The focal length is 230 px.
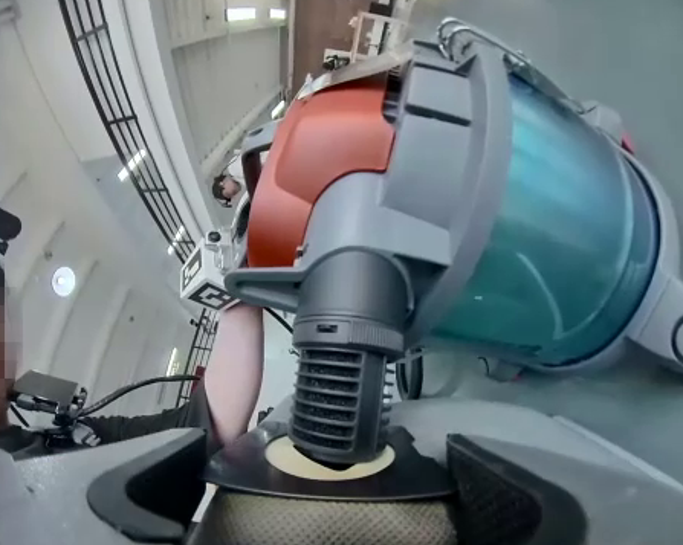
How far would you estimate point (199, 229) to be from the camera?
11.105 ft

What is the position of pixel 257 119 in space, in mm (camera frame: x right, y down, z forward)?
(-1713, -3343, 4495)

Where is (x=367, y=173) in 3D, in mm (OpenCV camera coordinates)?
(14, -55, 126)

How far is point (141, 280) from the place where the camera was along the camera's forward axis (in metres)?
4.595

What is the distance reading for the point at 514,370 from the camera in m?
0.303

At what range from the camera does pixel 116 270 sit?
4.153 meters

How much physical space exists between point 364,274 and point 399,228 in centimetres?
3.0

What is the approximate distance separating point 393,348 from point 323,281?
0.045 metres

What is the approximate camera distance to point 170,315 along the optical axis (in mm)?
6014

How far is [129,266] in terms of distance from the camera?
4174mm

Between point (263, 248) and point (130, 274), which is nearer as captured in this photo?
point (263, 248)

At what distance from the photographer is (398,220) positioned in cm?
11.7

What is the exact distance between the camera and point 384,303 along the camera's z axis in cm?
10.5

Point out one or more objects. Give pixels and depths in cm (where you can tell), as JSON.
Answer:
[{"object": "collar", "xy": [332, 477]}, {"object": "teal underside", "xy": [550, 251]}, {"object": "inlet", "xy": [347, 385], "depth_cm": 9.2}]

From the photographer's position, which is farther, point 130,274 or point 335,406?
point 130,274

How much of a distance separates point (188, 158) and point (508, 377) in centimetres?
345.8

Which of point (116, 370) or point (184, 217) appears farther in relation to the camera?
point (116, 370)

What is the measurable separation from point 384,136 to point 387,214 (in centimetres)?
4.7
